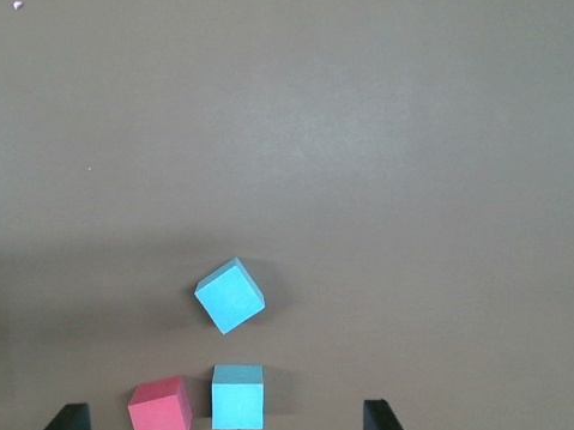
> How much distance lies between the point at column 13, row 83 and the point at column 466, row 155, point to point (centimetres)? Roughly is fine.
~56 centimetres
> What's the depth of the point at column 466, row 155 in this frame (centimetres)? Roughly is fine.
~60 centimetres
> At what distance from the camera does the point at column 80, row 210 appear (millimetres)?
~558 millimetres
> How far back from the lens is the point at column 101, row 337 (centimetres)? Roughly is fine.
~57 centimetres
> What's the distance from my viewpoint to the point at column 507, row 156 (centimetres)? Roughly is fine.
~60 centimetres
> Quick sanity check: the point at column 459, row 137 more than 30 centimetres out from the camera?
yes
